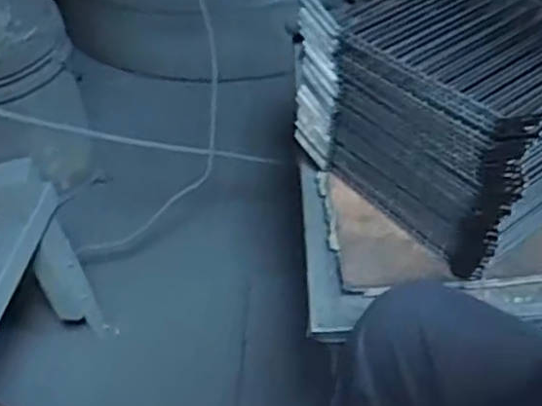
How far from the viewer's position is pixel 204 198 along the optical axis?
4.320 ft

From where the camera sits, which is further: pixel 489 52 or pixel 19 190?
pixel 19 190

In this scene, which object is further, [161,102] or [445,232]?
[161,102]

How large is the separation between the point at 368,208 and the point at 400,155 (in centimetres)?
9.5

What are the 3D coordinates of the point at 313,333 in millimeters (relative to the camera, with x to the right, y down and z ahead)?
(42, 129, 705)

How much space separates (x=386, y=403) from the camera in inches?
21.98

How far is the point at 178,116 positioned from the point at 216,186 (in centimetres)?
47.0

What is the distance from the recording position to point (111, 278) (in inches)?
50.32

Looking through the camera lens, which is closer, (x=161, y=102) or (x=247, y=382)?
(x=247, y=382)

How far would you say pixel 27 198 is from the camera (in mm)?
1045

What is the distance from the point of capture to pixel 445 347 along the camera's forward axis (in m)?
0.569

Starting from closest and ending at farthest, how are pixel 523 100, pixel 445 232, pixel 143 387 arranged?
pixel 523 100 < pixel 445 232 < pixel 143 387

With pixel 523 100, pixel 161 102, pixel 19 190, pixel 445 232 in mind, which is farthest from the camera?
pixel 161 102

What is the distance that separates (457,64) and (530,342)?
0.849 feet

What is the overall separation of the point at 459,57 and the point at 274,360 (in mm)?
614

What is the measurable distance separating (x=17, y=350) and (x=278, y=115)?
0.847 metres

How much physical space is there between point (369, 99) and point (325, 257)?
0.172 m

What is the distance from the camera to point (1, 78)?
52.43 inches

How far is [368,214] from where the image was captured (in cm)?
78.0

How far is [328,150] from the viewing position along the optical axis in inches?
31.94

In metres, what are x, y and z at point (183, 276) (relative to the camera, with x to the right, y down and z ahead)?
(-0.159, 0.134, 1.317)

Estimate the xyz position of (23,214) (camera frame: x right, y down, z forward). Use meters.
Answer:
(-0.356, 0.017, 1.049)

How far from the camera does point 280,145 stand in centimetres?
177.0
